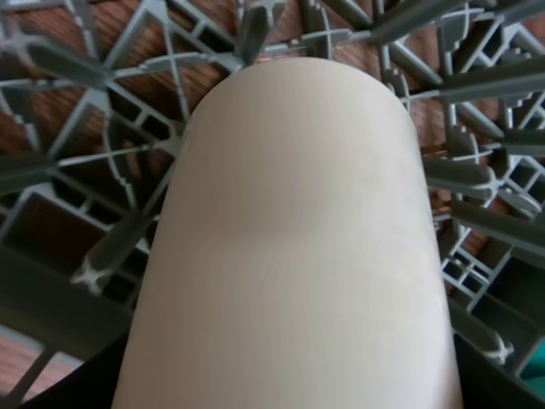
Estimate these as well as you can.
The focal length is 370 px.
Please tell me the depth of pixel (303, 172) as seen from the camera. Roughly 7.2 centimetres.
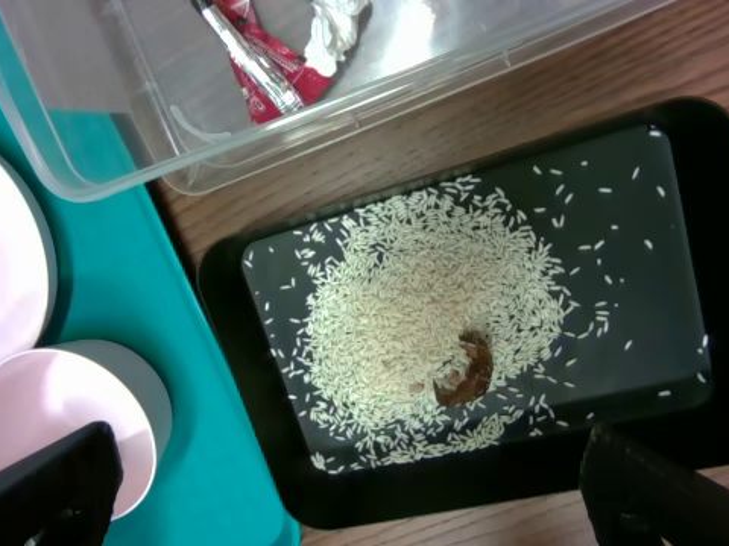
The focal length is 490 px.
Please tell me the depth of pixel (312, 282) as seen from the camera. Roughly 30.0 centimetres.
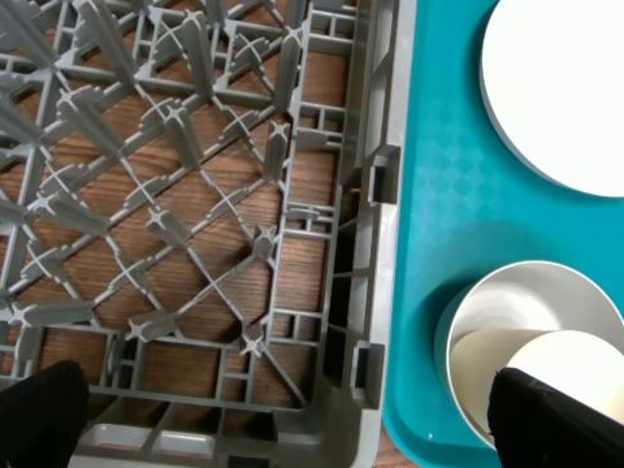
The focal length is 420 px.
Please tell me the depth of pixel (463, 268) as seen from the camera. Roughly 30.9 centimetres.
